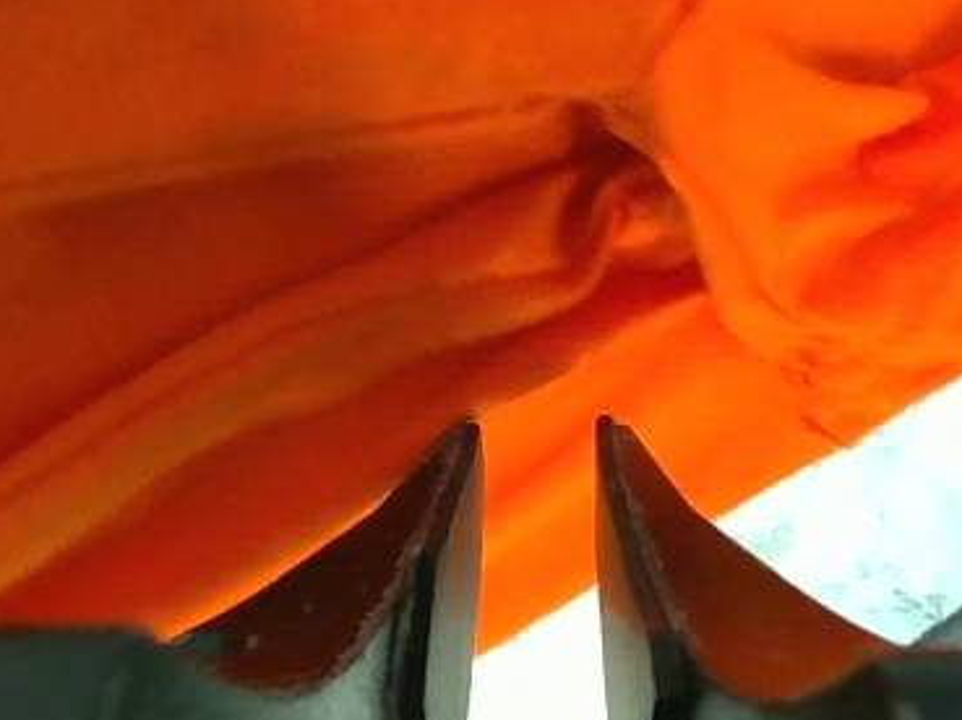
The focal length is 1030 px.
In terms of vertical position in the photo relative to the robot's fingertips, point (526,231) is further up.
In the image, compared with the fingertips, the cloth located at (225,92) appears higher.
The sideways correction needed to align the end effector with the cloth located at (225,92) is 1.2 in to the left.
